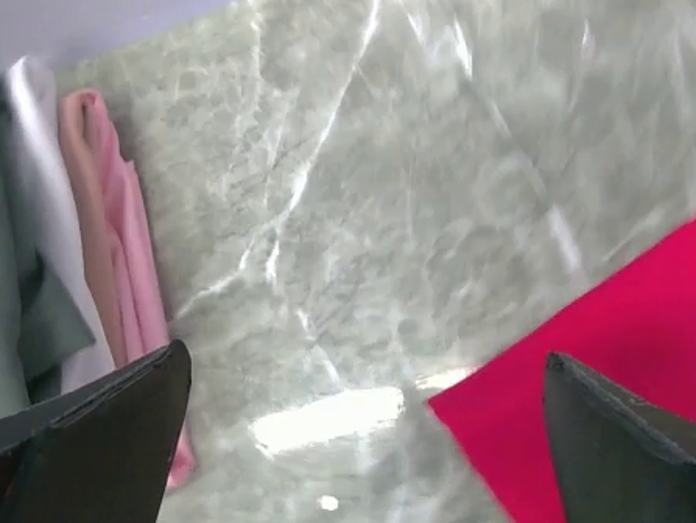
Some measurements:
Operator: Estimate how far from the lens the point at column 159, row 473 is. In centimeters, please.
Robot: about 13.2cm
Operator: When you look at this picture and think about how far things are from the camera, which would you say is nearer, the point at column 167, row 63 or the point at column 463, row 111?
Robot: the point at column 463, row 111
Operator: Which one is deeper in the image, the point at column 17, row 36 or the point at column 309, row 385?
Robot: the point at column 17, row 36
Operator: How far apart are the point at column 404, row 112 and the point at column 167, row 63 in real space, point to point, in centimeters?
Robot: about 14.1cm
